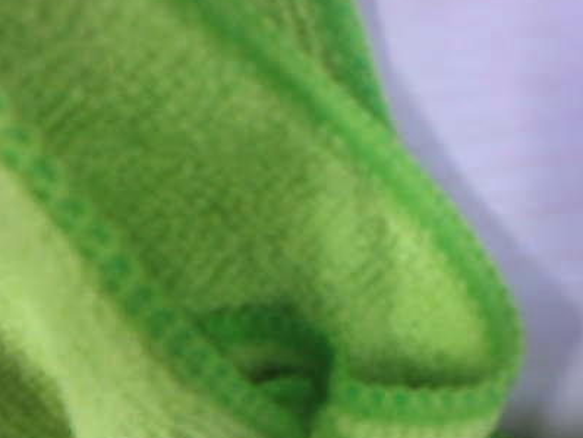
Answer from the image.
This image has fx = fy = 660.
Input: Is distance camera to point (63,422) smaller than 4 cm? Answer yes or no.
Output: No
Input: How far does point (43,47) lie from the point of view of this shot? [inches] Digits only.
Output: 3
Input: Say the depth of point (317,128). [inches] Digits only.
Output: 4
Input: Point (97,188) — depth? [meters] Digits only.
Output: 0.09
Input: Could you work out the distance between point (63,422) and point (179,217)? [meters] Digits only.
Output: 0.03
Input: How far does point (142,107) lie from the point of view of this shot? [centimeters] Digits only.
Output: 9
